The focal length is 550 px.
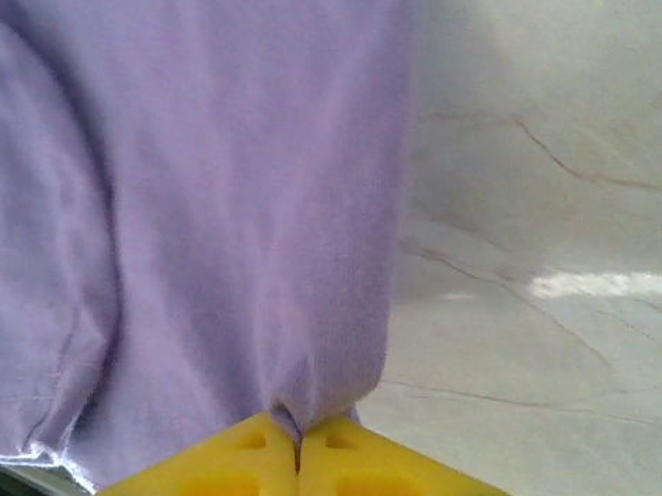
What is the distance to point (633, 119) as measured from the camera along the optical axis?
101 millimetres

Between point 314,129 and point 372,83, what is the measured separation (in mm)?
18

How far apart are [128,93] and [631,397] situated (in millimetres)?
153

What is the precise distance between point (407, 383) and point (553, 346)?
0.141 feet

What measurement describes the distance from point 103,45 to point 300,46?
0.237ft

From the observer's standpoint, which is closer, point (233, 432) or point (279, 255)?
point (233, 432)

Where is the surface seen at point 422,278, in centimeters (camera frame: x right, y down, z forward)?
(2.2, 0.7, 13.8)

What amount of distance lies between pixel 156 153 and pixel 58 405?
102 millimetres

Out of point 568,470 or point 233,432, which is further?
point 568,470

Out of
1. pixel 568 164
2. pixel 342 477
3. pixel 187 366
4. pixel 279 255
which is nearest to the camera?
pixel 342 477

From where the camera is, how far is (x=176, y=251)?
16.9cm

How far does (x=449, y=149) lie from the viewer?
4.75 inches

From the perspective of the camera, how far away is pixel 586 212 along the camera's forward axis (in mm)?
112

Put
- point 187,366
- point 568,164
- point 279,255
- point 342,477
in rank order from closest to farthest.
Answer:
point 342,477, point 568,164, point 279,255, point 187,366

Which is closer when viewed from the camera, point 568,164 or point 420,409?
point 568,164

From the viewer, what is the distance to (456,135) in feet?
0.390

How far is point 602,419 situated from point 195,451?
0.097 m

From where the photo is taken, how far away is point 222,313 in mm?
166

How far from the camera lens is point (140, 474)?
69 millimetres

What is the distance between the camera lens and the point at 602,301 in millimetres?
118

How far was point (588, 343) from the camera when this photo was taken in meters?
0.123

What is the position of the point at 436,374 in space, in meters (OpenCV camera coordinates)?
(0.028, 0.034, 0.149)

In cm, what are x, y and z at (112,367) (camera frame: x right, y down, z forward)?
(-7.9, 4.4, 19.6)
